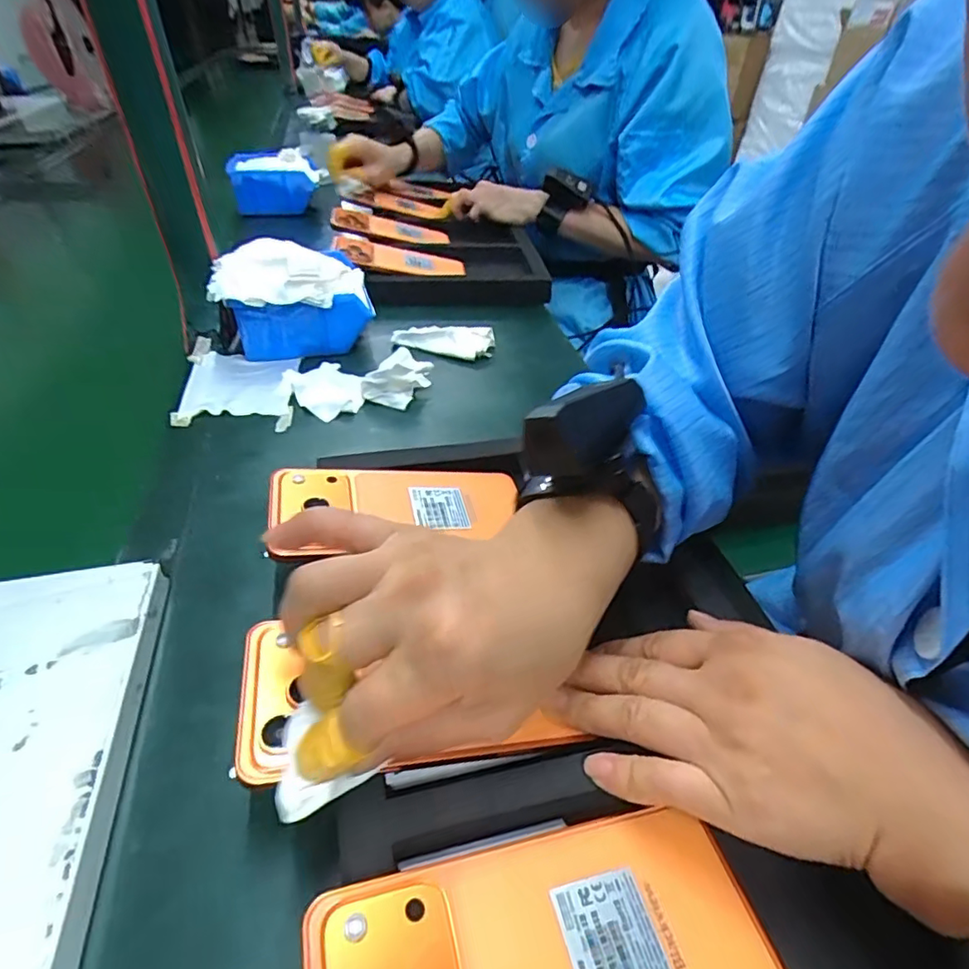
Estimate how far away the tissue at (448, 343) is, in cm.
58.1
